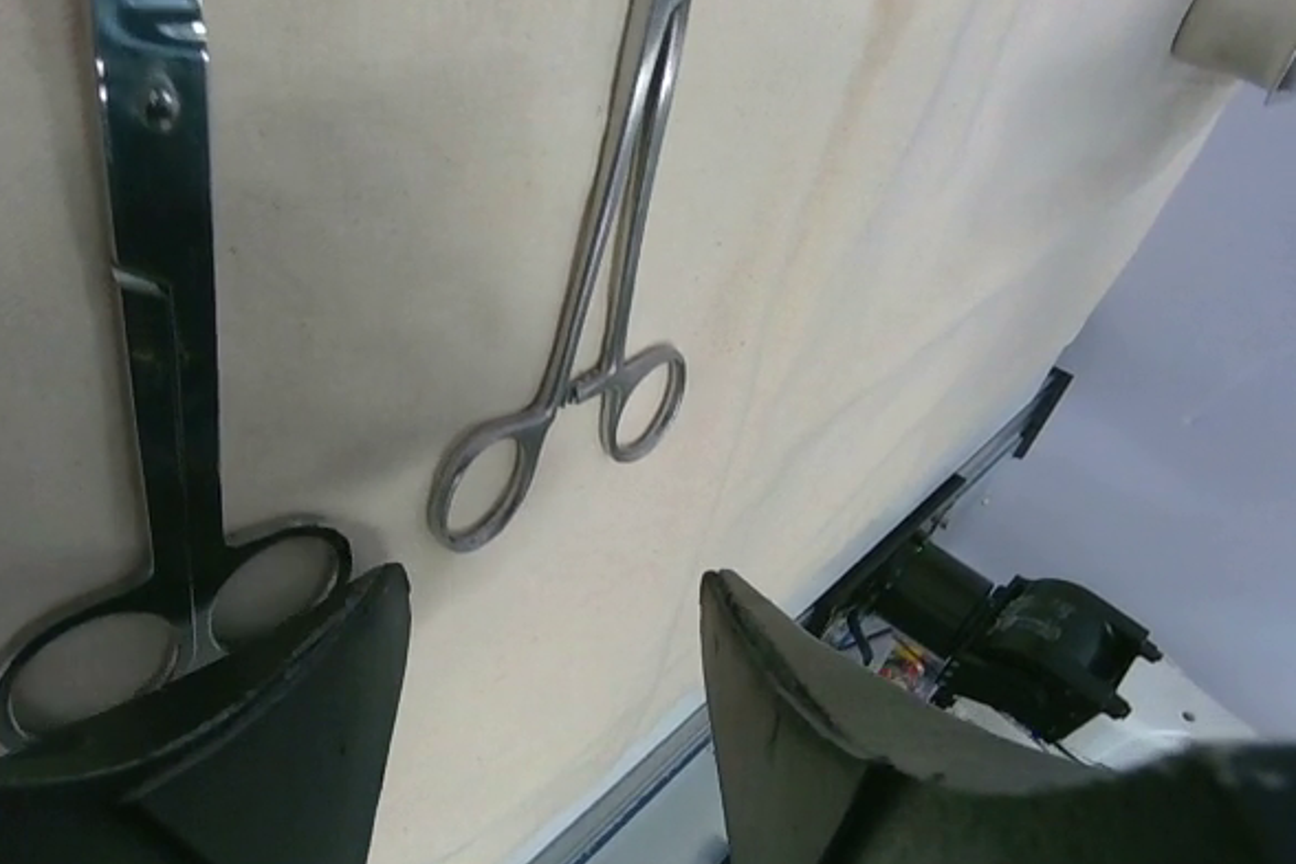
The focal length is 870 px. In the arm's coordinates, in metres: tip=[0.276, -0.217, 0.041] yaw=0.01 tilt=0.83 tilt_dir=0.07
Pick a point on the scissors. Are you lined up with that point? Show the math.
Scissors: at (652, 40)
Going straight down, the gripper lands at: (463, 509)
Offset right in the image ≈ 0.043 m
Offset up in the image ≈ 0.072 m
Image right, in the arm's axes = (cos(yaw), sin(yaw)) = (cos(0.01), sin(0.01)) = (1.000, 0.010)
Image up, in the arm's axes = (-sin(yaw), cos(yaw)) = (-0.010, 1.000)
Move = offset right × image right + offset up × image up = 0.043 × (1.000, 0.010) + 0.072 × (-0.010, 1.000) = (0.042, 0.072) m
Target = tip + move = (0.276, -0.217) + (0.042, 0.072) = (0.318, -0.145) m
Length of the move = √(0.042² + 0.072²) = 0.083 m
Lined up (within 0.02 m)? 0.083 ≥ 0.02, so no
